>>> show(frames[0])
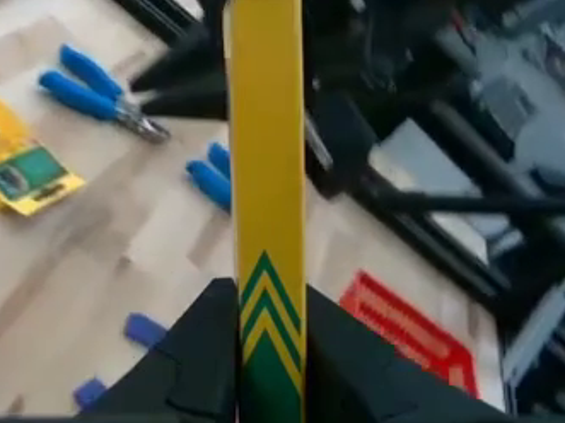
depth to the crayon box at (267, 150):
8 centimetres
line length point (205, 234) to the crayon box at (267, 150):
45 centimetres
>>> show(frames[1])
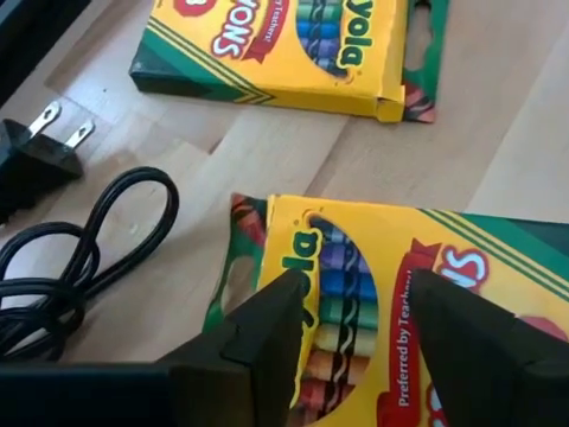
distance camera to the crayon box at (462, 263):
10 centimetres
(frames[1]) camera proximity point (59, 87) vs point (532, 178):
point (532, 178)
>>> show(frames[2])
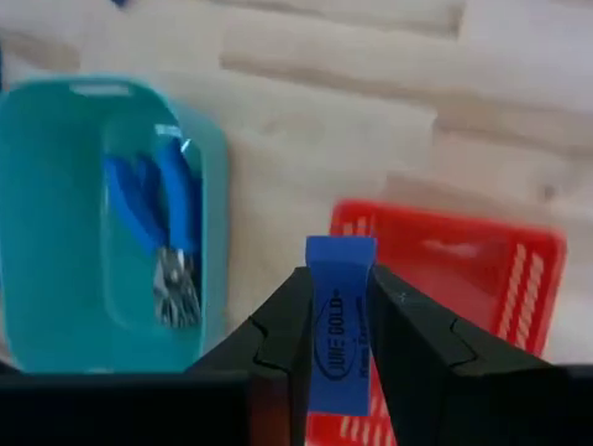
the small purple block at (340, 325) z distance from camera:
10 centimetres
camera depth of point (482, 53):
23 centimetres
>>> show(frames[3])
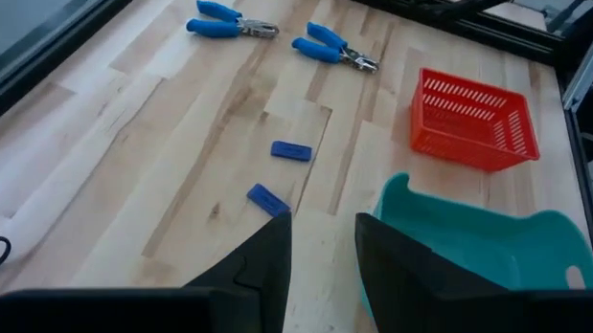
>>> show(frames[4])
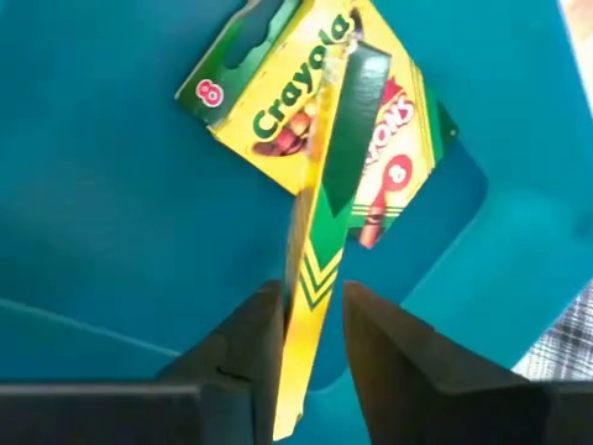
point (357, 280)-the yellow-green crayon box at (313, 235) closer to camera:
the yellow-green crayon box at (313, 235)
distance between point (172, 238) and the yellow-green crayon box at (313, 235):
9 centimetres
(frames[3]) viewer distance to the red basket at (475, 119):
46 centimetres
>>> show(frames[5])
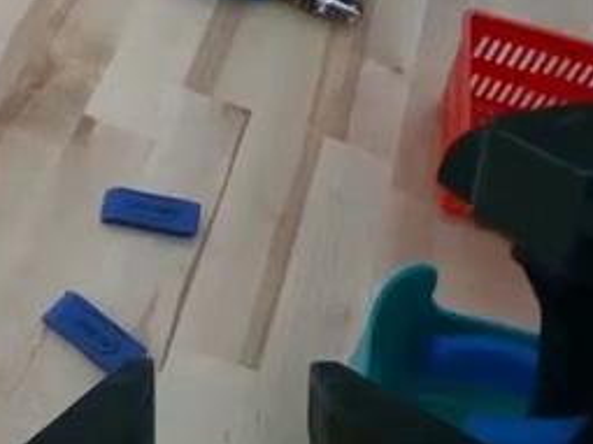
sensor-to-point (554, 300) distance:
28 centimetres
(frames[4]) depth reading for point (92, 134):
13 centimetres
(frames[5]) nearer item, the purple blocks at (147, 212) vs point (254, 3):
the purple blocks at (147, 212)
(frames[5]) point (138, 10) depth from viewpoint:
46 centimetres
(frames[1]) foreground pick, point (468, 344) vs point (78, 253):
point (468, 344)
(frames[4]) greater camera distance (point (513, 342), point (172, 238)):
point (513, 342)
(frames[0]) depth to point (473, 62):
99 centimetres
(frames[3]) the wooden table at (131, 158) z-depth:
35 centimetres
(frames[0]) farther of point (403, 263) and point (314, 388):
point (403, 263)
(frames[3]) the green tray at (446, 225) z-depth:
35 centimetres
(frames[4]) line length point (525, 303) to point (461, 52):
13 centimetres
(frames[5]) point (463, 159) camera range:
31 centimetres
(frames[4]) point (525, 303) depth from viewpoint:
21 centimetres
